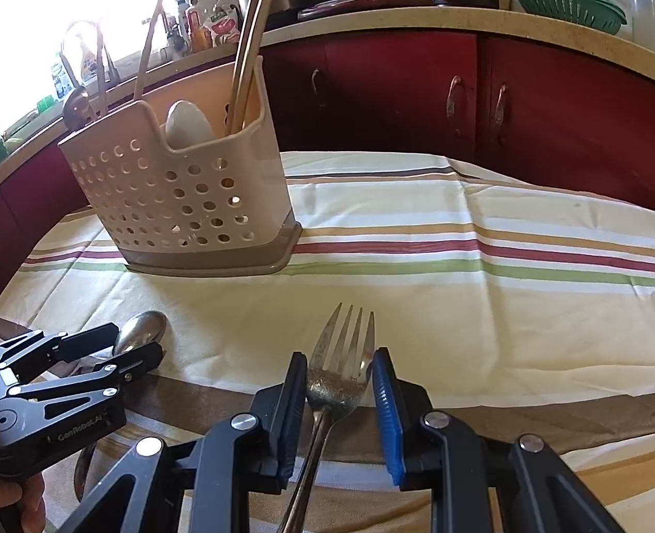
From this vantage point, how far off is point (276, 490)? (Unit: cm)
about 6.3 centimetres

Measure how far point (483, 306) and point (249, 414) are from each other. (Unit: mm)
about 151 millimetres

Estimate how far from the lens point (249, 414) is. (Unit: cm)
about 7.9 centimetres

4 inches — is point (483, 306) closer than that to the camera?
nope

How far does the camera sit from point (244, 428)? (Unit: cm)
about 7.3 centimetres

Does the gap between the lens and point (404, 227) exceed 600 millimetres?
nope

